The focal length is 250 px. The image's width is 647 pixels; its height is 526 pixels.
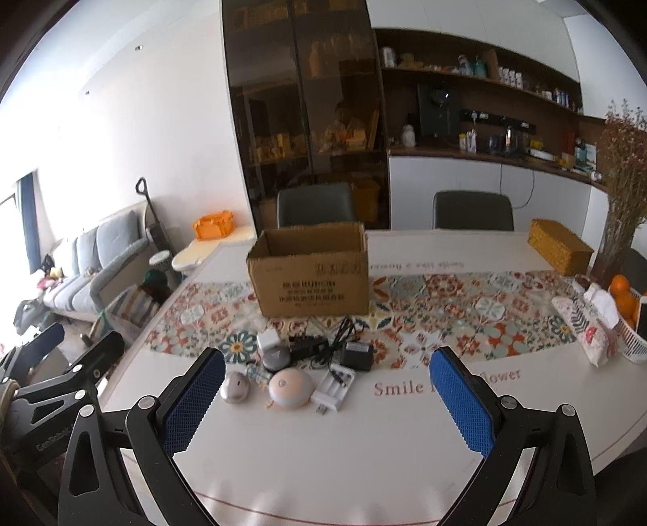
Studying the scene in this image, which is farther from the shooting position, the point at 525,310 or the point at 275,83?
the point at 275,83

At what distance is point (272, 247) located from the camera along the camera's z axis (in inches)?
23.11

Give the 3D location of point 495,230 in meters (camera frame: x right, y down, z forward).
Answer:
(0.669, -0.191, 0.812)

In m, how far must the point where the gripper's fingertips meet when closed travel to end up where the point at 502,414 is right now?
0.092

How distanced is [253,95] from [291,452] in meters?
1.551

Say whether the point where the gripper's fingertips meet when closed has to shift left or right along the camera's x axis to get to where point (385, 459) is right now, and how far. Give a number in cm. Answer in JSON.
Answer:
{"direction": "right", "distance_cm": 7.8}

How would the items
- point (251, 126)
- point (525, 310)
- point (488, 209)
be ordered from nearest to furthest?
point (525, 310) < point (488, 209) < point (251, 126)

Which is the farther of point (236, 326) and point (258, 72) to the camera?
point (258, 72)

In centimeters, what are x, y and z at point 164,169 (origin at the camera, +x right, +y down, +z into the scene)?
(-140.6, -94.0, 166.7)

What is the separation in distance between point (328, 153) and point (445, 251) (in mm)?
920

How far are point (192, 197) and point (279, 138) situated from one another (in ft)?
3.308

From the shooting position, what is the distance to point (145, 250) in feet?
5.899

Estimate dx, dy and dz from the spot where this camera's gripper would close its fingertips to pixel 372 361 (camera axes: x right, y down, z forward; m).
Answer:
(0.073, 0.100, 0.264)

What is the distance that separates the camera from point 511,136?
1042mm

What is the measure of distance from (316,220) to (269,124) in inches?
26.38

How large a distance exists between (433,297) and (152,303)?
32.29 inches

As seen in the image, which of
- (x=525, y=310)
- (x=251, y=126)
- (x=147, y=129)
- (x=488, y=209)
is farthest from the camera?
(x=147, y=129)

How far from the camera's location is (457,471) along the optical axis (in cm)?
22.5

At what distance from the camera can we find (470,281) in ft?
1.864

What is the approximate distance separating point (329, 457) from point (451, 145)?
5.572 feet

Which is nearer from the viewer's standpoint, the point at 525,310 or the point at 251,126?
the point at 525,310

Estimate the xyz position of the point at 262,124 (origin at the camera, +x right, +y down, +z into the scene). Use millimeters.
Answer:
(-376, -894, 1209)

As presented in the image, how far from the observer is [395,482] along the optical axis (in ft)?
0.767

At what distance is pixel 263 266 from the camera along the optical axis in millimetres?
455

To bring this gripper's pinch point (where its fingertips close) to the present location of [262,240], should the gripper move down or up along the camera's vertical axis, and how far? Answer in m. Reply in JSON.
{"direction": "up", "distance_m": 0.125}

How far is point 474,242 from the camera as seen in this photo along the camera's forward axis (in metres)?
0.743

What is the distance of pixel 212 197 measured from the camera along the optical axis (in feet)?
5.841
